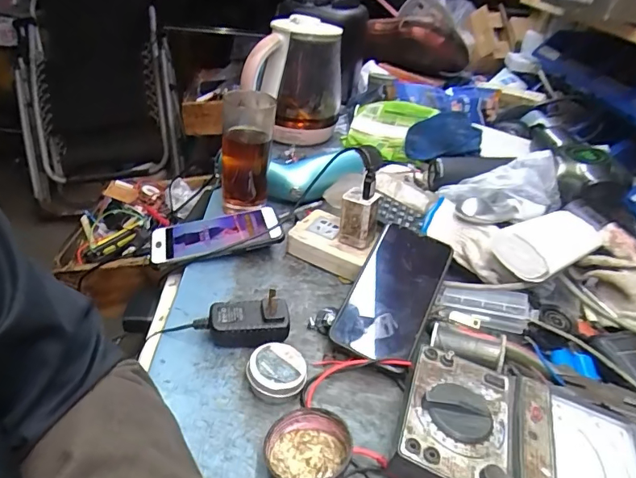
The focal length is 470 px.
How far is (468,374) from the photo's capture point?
0.386 metres

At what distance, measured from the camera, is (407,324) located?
0.450 metres

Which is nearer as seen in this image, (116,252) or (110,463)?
(110,463)

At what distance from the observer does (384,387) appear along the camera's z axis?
1.383 feet

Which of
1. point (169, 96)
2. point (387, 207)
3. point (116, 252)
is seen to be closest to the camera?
point (387, 207)

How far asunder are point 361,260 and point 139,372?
28.3 centimetres

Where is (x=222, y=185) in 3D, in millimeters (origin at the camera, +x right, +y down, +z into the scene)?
(-134, -75, 648)

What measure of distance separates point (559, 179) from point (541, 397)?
1.236 feet

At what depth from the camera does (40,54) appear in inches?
70.22

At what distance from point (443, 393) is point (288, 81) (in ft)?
2.210

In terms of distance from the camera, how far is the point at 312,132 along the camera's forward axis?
0.838 m

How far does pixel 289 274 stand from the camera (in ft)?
1.769

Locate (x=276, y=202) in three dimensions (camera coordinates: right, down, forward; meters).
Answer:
(-0.061, -0.053, 0.675)

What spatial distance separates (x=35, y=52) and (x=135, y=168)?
58.0cm

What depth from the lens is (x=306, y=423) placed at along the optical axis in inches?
14.35

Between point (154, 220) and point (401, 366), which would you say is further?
point (154, 220)

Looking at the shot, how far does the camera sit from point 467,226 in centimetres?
54.7

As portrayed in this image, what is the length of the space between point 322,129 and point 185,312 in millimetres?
486

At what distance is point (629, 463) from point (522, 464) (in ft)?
0.305

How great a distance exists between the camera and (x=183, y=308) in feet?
1.524

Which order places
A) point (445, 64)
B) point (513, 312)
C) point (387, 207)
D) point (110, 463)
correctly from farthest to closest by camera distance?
1. point (445, 64)
2. point (387, 207)
3. point (513, 312)
4. point (110, 463)

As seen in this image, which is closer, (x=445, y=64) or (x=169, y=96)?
(x=445, y=64)

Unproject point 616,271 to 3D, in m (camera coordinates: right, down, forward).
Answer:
(0.318, 0.035, 0.528)
